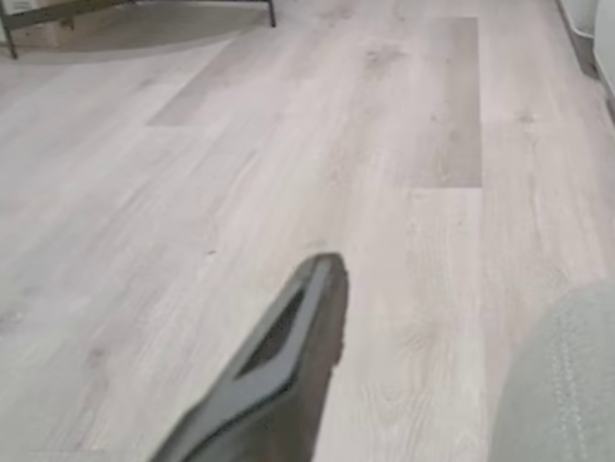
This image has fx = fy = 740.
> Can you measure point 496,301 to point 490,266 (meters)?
I get 0.091m.
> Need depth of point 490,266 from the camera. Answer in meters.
It's roughly 1.121m from the lens.
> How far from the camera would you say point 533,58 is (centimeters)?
Its depth is about 194.8cm.
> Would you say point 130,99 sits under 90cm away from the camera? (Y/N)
N
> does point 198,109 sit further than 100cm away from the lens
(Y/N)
Y
